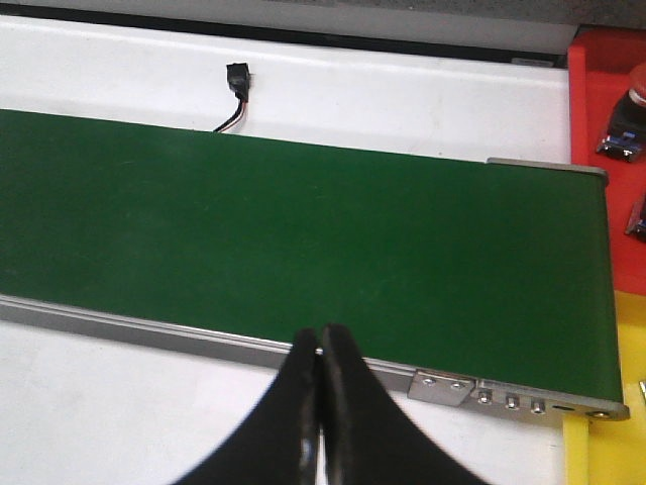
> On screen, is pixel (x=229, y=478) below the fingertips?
yes
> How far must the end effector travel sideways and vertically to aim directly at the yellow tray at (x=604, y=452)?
175 millimeters right, then 170 millimeters down
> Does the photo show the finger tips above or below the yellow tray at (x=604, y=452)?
above
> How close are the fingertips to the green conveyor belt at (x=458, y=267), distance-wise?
210 millimeters
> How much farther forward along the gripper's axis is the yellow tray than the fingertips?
150 millimeters
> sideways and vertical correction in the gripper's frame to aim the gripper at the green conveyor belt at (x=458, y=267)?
82 millimeters right, then 59 millimeters down
